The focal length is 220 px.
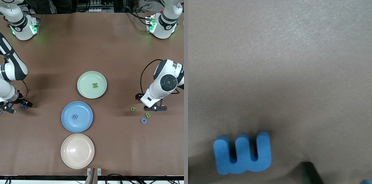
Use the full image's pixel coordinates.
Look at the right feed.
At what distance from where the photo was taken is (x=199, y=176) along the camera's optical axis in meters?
0.144

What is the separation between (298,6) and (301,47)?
0.082ft

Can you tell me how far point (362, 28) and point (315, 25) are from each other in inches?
1.14

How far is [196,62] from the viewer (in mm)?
134

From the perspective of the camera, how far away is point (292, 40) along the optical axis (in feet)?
0.446

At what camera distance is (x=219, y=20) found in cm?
13.1

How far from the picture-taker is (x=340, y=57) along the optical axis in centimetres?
13.9

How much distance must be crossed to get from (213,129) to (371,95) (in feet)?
0.344

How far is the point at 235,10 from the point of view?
13.1 centimetres

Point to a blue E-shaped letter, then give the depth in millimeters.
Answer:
(243, 153), 134 millimeters

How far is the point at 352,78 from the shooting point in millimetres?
142

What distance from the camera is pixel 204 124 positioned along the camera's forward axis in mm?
139

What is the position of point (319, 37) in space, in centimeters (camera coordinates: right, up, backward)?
(2.4, 3.4, -13.7)

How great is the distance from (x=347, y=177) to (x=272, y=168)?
51 mm

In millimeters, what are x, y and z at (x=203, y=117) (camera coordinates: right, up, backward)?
(-50, -17, -139)
